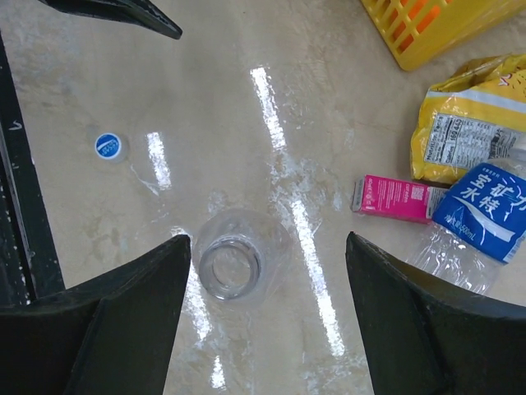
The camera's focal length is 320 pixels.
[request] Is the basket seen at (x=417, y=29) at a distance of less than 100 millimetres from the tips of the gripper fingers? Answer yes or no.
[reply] No
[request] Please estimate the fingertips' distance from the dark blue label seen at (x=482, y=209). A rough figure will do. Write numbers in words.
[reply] Two hundred twenty-seven millimetres
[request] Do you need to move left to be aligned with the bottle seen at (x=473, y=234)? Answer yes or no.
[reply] No
